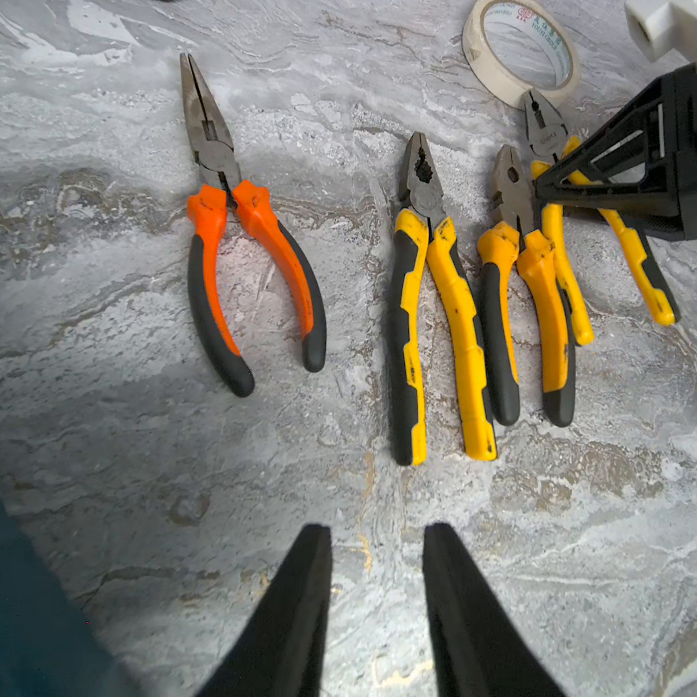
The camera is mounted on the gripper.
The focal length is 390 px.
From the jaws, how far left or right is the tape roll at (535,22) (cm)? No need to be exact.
From here, 13 cm right.
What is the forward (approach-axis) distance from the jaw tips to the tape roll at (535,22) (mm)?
About 338 mm along the axis.
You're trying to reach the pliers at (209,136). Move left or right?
Left!
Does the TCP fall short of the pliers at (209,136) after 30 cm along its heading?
nope
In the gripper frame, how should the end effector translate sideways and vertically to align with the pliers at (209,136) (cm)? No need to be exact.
You'd move 8 cm left and 8 cm up.
